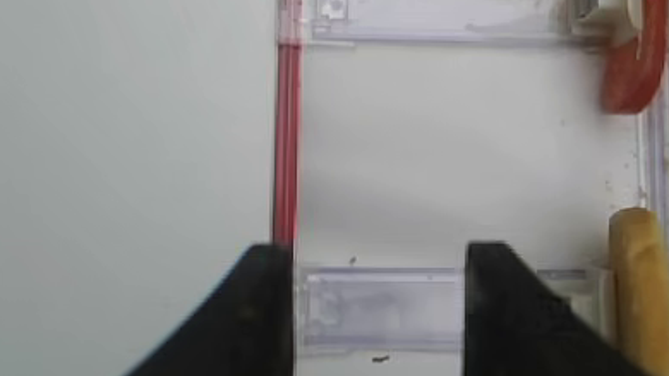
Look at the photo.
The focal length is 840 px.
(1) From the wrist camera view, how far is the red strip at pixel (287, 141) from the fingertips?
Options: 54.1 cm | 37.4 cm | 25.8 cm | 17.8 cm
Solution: 25.8 cm
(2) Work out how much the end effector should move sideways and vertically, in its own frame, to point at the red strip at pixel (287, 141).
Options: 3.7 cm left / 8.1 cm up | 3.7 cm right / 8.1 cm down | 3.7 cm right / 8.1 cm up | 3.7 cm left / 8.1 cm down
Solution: 3.7 cm left / 8.1 cm down
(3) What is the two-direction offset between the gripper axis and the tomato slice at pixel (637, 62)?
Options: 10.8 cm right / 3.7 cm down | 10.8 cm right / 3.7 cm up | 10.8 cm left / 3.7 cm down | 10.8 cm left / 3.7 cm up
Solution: 10.8 cm right / 3.7 cm down
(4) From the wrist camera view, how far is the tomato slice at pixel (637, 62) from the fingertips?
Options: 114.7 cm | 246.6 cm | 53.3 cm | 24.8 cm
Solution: 24.8 cm
